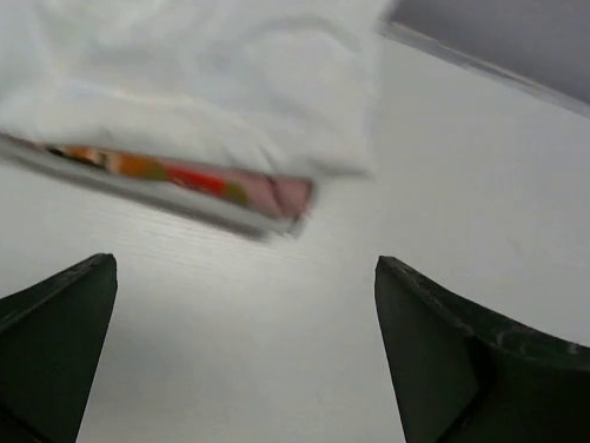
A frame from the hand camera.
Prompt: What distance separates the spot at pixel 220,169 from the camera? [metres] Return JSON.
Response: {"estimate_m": 0.309}

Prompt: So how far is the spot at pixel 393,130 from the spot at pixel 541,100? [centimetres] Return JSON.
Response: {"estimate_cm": 17.9}

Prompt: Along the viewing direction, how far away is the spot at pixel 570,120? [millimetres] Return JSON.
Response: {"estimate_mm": 508}

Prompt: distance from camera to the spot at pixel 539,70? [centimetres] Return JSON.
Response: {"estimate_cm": 50.2}

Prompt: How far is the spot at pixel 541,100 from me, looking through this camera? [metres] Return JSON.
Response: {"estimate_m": 0.498}

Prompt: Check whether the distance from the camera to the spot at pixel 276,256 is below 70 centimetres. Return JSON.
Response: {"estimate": true}

